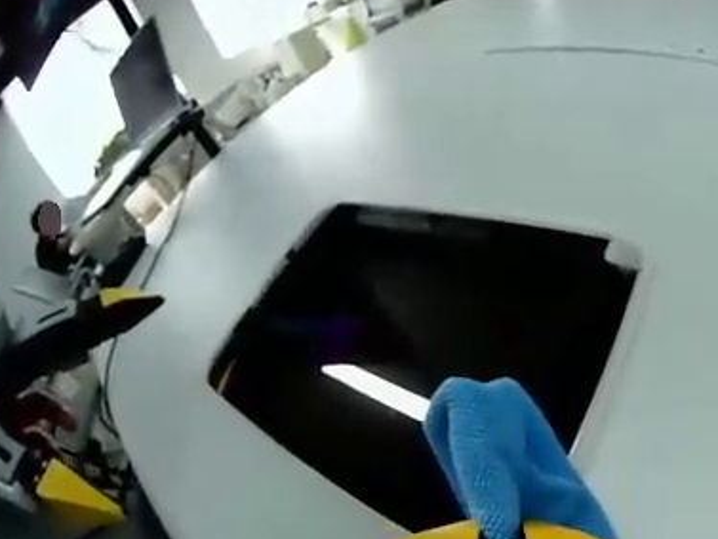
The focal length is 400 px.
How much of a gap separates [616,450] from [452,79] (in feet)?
1.39

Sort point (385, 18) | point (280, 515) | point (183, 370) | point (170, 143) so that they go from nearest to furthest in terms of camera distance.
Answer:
point (280, 515) < point (183, 370) < point (170, 143) < point (385, 18)

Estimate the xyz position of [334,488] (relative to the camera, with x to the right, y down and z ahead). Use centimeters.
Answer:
(-1.6, 9.5, 16.1)

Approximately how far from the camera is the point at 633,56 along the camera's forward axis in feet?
1.03

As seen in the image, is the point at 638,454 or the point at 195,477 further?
the point at 195,477

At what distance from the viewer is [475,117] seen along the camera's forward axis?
12.90 inches

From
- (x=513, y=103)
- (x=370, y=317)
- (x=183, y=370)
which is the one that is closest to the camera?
(x=370, y=317)

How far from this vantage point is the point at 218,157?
71.4 cm

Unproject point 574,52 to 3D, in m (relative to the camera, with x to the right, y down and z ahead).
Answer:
(0.215, -0.262, 0.364)

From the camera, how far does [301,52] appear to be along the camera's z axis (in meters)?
4.09

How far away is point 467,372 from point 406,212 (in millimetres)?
130

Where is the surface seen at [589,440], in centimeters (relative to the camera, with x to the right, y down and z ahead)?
(8.1, 6.1, 11.7)

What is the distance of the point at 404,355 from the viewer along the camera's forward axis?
185 millimetres

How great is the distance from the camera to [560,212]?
0.20 meters

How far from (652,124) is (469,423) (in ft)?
0.85

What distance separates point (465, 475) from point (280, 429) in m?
0.12

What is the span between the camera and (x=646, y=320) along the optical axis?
0.14 m

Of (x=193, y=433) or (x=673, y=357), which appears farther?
(x=193, y=433)

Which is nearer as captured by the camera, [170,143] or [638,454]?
[638,454]

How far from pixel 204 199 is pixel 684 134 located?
0.57 meters

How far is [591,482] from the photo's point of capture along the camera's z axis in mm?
108

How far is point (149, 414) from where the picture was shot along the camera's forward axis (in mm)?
287

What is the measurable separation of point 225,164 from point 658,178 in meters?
0.61
